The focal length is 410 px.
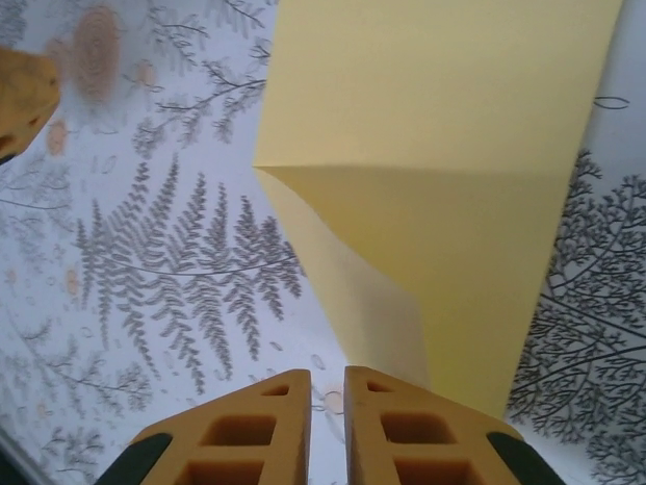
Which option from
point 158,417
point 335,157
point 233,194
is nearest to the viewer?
point 335,157

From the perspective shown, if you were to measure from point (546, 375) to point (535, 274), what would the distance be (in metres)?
0.026

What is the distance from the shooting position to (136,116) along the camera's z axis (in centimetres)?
18.7

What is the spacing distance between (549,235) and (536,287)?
0.013 meters

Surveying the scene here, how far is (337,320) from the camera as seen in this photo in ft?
0.442

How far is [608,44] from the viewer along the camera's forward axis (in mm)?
92

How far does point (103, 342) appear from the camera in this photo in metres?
0.214

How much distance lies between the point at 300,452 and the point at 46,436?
0.272 m

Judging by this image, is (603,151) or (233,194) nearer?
(603,151)

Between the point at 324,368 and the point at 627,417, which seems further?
the point at 324,368

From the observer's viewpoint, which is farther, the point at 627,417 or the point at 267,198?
the point at 267,198

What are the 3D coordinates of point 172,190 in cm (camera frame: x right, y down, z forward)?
(-6.5, -2.2, 17.7)

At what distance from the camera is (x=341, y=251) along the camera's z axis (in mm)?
131

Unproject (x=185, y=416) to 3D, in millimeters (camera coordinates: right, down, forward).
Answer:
(-24, 30, 70)

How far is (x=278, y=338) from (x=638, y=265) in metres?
0.109

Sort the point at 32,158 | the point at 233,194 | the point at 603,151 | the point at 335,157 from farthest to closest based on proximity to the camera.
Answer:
1. the point at 32,158
2. the point at 233,194
3. the point at 335,157
4. the point at 603,151

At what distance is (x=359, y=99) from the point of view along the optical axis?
0.411ft

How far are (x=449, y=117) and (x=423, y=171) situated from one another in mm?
16

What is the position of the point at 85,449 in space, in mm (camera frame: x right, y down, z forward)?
(-134, 117, 231)

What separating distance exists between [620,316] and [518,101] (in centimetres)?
5.7

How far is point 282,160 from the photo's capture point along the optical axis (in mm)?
143

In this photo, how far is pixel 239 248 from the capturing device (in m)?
0.157

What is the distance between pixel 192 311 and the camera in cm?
17.4
